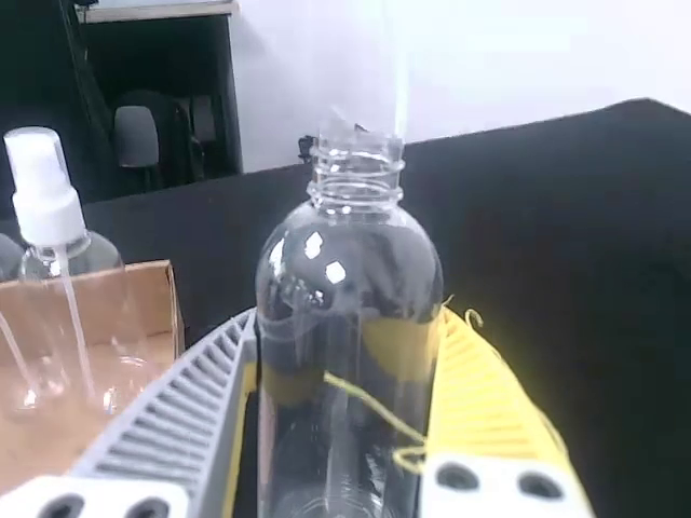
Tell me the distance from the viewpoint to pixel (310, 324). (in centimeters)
10.4 cm.
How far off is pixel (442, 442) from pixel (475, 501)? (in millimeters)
17 mm.
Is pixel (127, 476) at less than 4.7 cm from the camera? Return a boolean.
False
